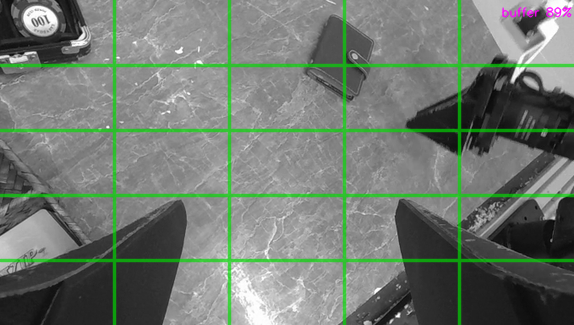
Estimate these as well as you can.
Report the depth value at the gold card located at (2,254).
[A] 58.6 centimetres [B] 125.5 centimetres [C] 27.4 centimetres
C
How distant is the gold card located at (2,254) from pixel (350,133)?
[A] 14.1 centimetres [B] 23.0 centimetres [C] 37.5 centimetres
C
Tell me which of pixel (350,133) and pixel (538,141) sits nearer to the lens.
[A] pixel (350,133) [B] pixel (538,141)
B
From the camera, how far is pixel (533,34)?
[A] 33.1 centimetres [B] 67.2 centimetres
A
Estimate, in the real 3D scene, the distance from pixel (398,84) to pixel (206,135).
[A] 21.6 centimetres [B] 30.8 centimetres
B
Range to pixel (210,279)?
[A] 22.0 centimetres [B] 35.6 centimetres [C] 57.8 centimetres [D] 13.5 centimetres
B
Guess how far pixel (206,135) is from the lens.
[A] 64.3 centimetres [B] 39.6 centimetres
B
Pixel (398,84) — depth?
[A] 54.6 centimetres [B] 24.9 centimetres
A
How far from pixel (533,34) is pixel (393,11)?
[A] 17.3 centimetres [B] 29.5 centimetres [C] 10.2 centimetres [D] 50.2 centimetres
B
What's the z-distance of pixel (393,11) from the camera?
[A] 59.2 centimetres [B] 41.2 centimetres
A
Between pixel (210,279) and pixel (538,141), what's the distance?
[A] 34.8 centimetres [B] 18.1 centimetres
A
